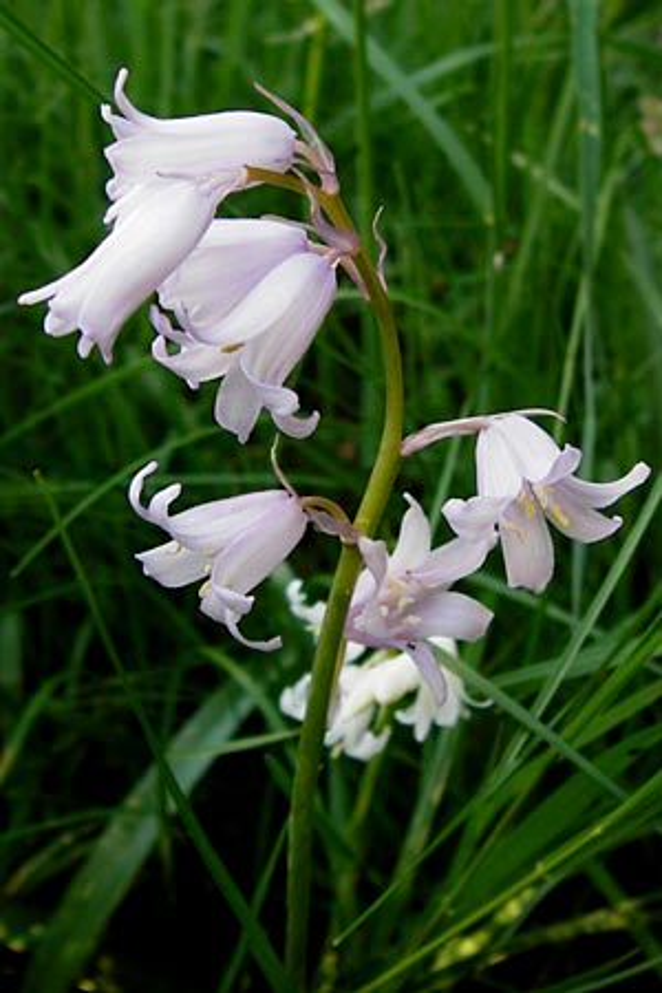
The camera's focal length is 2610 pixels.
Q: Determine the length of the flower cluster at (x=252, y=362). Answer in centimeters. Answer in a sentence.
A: Judging from the image, the flower cluster at (x=252, y=362) is about 7.5 centimeters long.
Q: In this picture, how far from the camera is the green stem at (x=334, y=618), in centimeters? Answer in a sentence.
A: In this image, the depth of the green stem at (x=334, y=618) is roughly 28.9 centimeters.
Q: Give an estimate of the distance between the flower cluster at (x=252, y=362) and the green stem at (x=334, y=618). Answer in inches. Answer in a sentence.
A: The segment joining the flower cluster at (x=252, y=362) and the green stem at (x=334, y=618) has a length of 1.3 inches.
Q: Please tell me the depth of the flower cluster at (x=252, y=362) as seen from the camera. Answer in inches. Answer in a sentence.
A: From where the picture was taken, the flower cluster at (x=252, y=362) is about 10.8 inches away.
